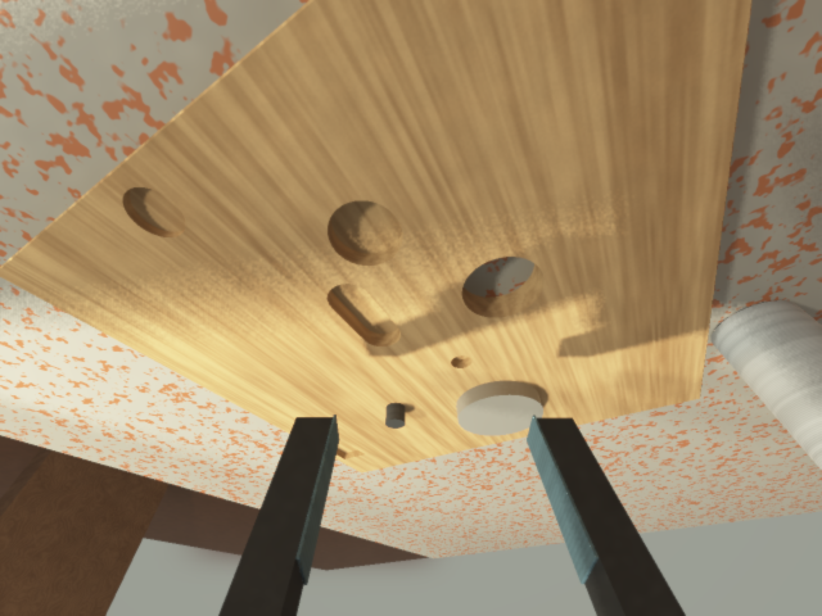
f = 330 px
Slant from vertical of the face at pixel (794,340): 0 degrees
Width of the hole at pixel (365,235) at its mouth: 1 in
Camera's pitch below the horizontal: 46 degrees
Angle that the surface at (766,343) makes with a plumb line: 0 degrees
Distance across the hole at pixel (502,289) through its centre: 1 in
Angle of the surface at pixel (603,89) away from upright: 90 degrees
